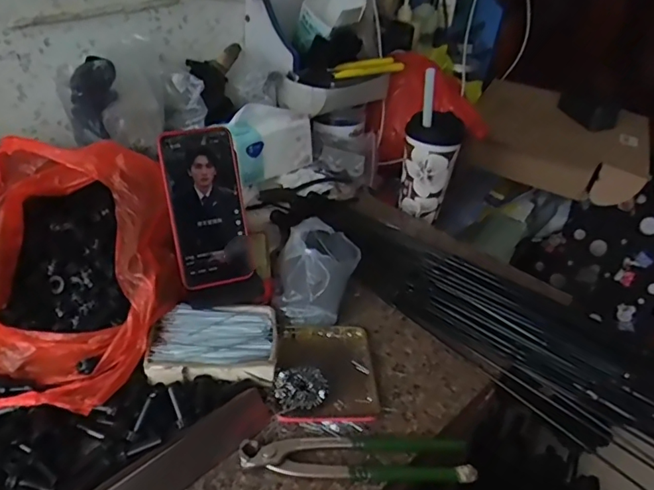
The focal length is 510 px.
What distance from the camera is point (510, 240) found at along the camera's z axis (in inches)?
46.77

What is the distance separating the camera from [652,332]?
1.279m

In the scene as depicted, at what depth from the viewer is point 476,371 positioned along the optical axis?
54.8cm

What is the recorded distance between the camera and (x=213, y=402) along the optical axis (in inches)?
18.42

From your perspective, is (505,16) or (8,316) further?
(505,16)

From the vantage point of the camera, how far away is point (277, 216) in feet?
2.451

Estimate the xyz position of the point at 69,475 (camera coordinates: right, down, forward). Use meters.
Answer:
(-0.213, 0.190, 0.413)

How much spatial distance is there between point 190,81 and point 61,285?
364 mm

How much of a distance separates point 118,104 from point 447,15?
2.691 ft

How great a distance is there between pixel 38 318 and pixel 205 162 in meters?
0.221

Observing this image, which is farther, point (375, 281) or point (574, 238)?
point (574, 238)

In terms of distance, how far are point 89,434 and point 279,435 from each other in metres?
0.170

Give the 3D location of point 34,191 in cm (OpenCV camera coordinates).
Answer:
(-32.2, -5.9, 54.8)

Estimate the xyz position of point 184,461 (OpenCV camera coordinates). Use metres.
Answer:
(-0.122, 0.185, 0.434)

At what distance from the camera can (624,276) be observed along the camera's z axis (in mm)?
1253

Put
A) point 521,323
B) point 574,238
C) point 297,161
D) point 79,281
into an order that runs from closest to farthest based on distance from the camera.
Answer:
point 79,281
point 521,323
point 297,161
point 574,238

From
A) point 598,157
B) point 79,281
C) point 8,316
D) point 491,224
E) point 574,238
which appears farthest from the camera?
point 574,238

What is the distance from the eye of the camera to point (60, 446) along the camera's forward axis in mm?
416

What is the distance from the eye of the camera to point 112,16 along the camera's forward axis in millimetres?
733

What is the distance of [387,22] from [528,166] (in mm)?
383

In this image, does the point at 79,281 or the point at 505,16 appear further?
the point at 505,16

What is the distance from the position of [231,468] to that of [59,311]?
224mm

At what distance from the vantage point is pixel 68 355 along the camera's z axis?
1.477 feet
